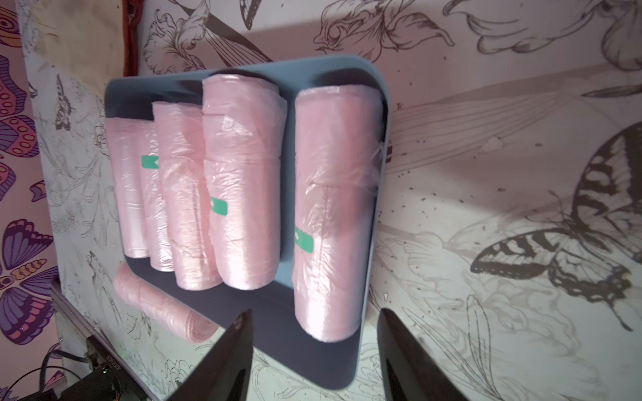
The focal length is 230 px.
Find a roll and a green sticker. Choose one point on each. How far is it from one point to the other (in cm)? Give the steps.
Roll: pixel (244, 105), depth ~ 13.5 cm
Green sticker: pixel (304, 240), depth ~ 13.0 cm
Gap across the image ~ 8.3 cm
Depth gap = 13.5 - 13.0 = 0.5 cm
Straight-line distance = sqrt(gap across the image**2 + depth gap**2) = sqrt(8.3**2 + 0.5**2) = 8.3 cm
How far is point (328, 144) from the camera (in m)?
0.113
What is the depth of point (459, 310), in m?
0.140
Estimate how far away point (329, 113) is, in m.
0.111
